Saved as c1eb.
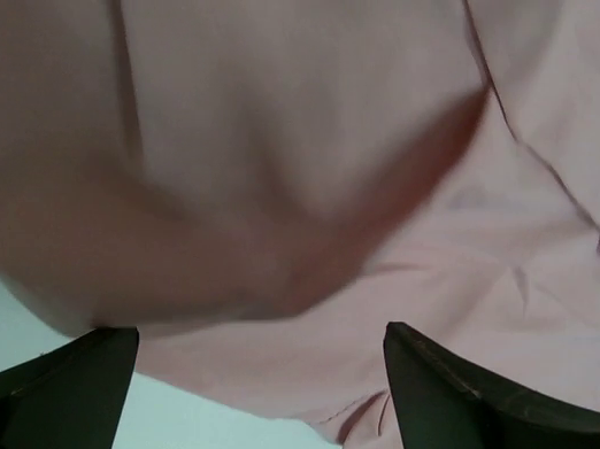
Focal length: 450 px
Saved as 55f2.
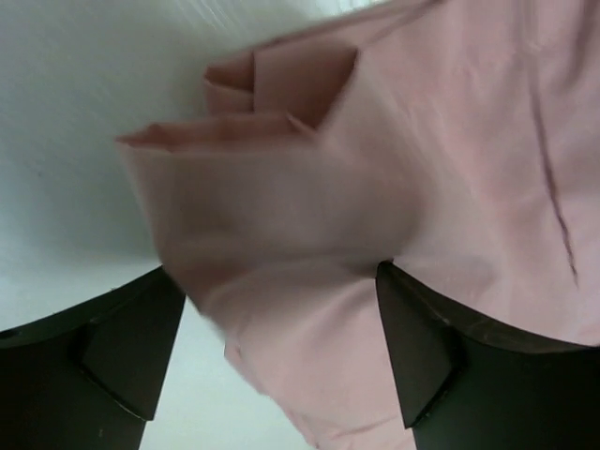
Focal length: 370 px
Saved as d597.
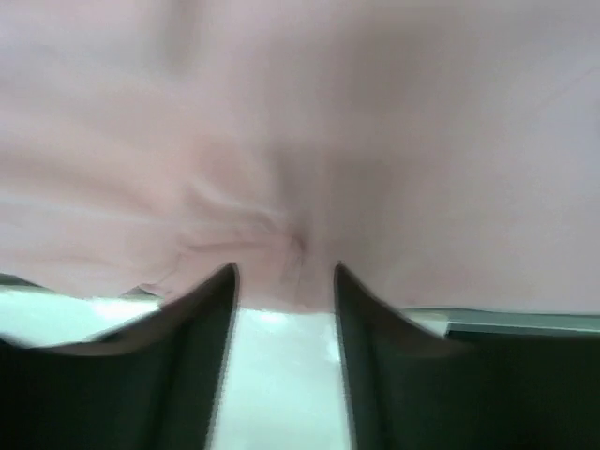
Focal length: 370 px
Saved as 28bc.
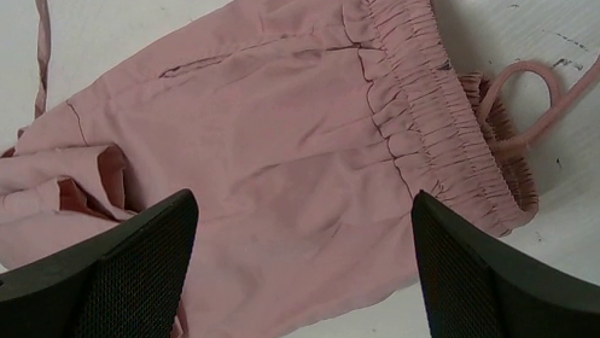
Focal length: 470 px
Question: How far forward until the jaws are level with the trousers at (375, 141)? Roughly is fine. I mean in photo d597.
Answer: 68mm

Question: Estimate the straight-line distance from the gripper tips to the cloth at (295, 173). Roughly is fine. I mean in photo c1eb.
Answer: 54mm

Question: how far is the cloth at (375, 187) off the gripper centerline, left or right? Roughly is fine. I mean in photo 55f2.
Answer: 32mm right

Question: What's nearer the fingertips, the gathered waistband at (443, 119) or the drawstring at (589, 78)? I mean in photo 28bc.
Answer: the gathered waistband

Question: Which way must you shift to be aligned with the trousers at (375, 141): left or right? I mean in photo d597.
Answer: right

